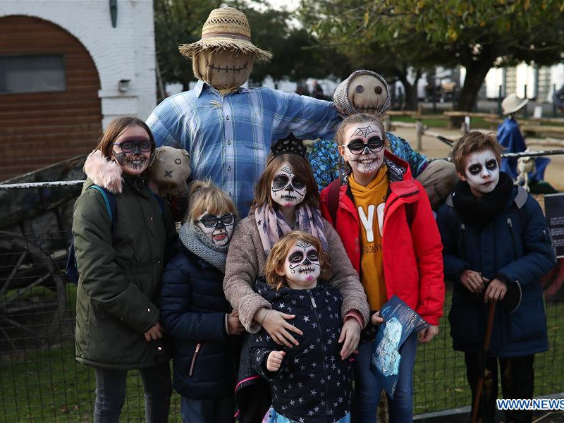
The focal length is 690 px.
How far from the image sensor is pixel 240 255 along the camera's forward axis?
10.1 feet

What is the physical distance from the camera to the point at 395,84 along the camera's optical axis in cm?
5290

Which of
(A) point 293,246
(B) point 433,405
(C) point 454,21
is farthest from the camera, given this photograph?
(C) point 454,21

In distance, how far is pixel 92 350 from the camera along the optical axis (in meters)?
3.19

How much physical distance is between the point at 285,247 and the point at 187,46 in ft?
4.67

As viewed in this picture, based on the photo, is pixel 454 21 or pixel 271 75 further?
pixel 271 75

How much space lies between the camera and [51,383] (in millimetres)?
4527

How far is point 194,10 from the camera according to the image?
2944 centimetres

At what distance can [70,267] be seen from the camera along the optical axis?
131 inches

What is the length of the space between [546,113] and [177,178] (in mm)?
31131

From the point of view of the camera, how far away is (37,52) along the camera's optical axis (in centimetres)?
1103

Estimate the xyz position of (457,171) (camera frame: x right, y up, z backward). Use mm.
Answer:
(923, 210, -3608)

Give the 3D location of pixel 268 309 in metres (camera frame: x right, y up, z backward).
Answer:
(-0.06, -0.42, -2.93)

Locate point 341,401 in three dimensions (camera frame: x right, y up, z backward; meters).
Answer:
(0.26, -0.82, -2.96)

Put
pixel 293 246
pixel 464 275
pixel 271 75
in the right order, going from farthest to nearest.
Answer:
pixel 271 75
pixel 464 275
pixel 293 246

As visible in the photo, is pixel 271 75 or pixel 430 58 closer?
pixel 430 58

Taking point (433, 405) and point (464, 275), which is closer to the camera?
point (464, 275)

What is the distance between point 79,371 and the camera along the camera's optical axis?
549 centimetres

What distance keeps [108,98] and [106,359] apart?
8833mm

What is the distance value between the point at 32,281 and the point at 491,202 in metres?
3.50

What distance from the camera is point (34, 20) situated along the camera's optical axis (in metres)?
10.9

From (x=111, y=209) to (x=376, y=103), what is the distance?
150cm

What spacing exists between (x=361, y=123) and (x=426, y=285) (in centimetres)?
83
